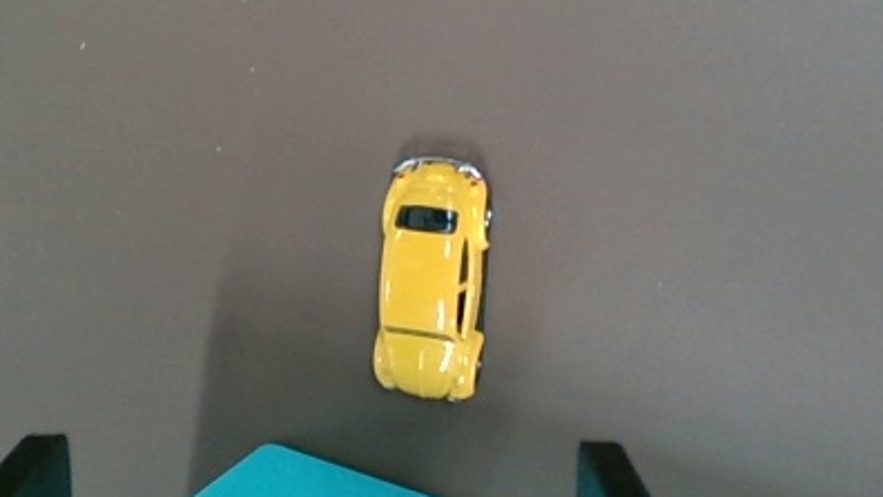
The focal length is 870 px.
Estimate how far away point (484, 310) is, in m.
0.392
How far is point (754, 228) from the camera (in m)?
0.354
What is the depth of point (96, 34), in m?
0.431
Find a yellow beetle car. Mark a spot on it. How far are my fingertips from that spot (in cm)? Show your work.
Where the fingertips would meet: pixel (332, 460), depth ~ 16.4 cm
Yellow beetle car: pixel (435, 208), depth ~ 36.5 cm
Forward = object depth - fingertip depth = 36.5 - 16.4 = 20.1 cm
Right of the fingertips ~ 3.1 cm
Down from the fingertips ~ -3.4 cm
Total distance = sqrt(forward**2 + right**2 + down**2) = sqrt(20.1**2 + 3.1**2 + (-3.4)**2) = 20.6 cm
